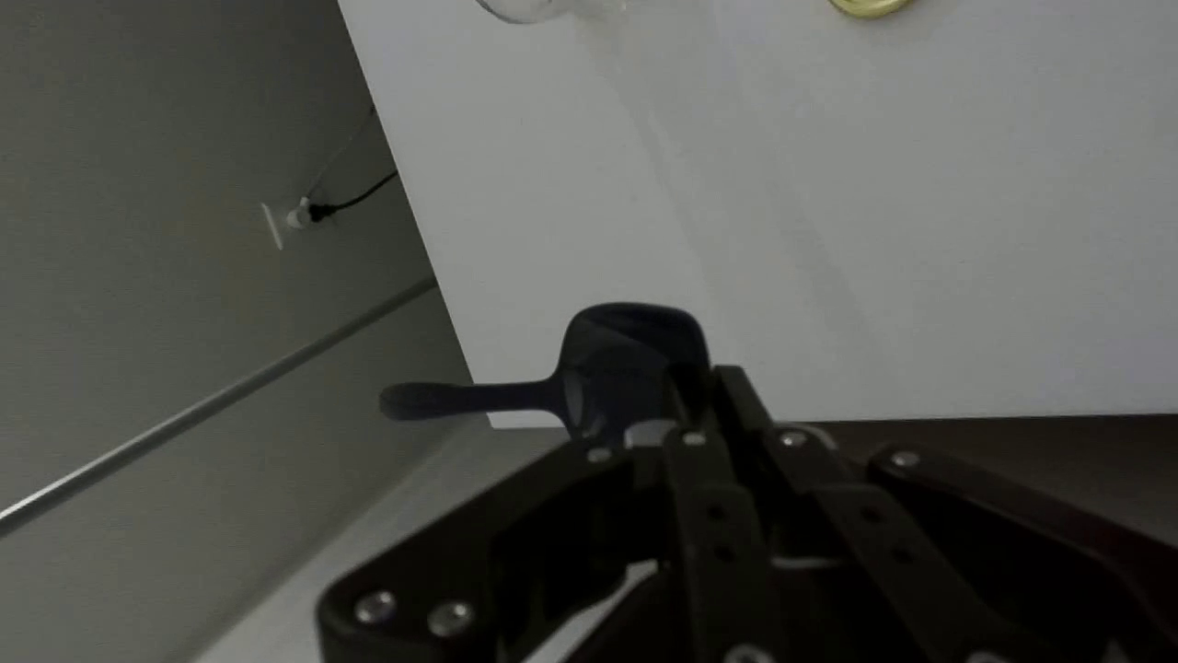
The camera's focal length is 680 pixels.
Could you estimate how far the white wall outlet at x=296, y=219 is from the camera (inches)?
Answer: 40.1 inches.
